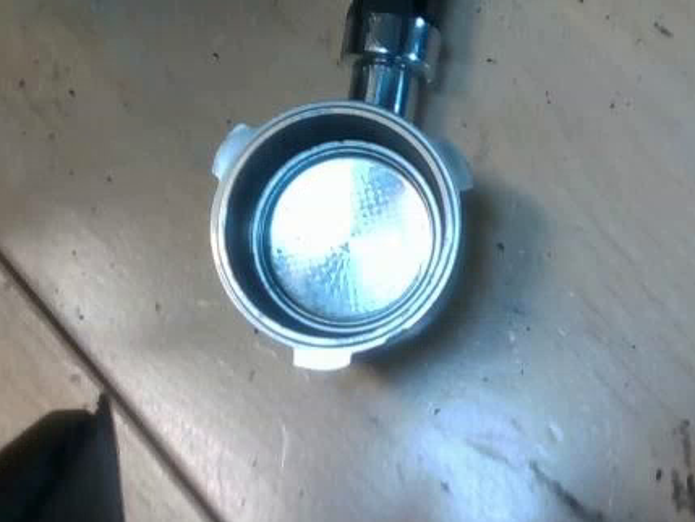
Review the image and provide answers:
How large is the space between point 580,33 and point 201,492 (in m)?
0.159

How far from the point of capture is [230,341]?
268 mm

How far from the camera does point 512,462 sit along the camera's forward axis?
24.5cm

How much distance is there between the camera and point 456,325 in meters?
0.257

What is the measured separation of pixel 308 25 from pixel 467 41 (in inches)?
1.83

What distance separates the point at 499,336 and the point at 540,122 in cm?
5.9

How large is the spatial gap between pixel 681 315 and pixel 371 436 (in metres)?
0.084

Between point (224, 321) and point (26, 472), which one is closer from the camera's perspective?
point (26, 472)

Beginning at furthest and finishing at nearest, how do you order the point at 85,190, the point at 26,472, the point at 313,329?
the point at 85,190
the point at 313,329
the point at 26,472

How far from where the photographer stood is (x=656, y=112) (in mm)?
258

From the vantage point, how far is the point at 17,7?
0.308 metres

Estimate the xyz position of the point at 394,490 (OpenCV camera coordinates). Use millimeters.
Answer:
(12, 58, 249)

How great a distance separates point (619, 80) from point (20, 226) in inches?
6.80

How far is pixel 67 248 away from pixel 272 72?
0.077 m

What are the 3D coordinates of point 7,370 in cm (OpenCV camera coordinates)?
(-9.4, 3.0, 28.0)

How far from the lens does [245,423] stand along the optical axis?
0.858 feet

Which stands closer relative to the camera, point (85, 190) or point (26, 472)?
point (26, 472)

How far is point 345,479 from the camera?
0.829ft

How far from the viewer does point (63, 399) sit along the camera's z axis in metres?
0.274

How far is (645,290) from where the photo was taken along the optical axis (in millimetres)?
248

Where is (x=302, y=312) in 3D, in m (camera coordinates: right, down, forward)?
(-0.011, 0.012, 0.240)

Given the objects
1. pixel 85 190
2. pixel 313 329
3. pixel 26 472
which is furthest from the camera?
pixel 85 190

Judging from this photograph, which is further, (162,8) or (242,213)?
(162,8)
